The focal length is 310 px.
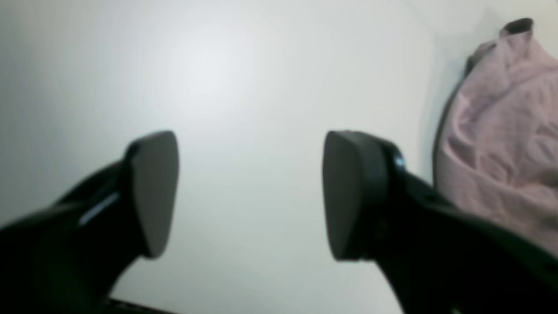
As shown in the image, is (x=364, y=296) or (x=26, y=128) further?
(x=364, y=296)

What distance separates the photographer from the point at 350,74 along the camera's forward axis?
1.051 ft

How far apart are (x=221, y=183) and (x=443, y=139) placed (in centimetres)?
25.3

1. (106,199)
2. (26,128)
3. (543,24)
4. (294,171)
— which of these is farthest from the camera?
(543,24)

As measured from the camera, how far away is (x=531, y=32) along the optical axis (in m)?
0.439

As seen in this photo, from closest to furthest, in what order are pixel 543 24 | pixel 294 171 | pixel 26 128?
pixel 26 128
pixel 294 171
pixel 543 24

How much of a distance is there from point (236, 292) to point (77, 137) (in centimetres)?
17.0

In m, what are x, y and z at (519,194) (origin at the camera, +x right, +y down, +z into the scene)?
(0.271, 0.044, 0.364)

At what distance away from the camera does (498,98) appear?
1.292 feet

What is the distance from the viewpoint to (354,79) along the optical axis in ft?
1.056

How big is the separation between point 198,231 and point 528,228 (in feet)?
1.244

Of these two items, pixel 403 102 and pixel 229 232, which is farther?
pixel 403 102

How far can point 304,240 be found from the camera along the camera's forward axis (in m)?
0.270

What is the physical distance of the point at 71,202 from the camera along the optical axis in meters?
0.064

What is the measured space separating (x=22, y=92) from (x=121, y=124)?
0.070 metres

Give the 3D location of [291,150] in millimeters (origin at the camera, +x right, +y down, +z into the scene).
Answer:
(10, -6, 279)

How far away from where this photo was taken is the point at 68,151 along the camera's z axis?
208 millimetres

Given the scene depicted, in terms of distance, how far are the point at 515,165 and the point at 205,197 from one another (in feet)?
1.204

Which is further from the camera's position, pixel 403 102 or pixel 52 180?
pixel 403 102

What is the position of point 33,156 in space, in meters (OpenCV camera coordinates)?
(-0.172, -0.001, 0.198)

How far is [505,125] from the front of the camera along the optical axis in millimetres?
385

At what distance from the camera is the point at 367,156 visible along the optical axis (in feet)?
0.273
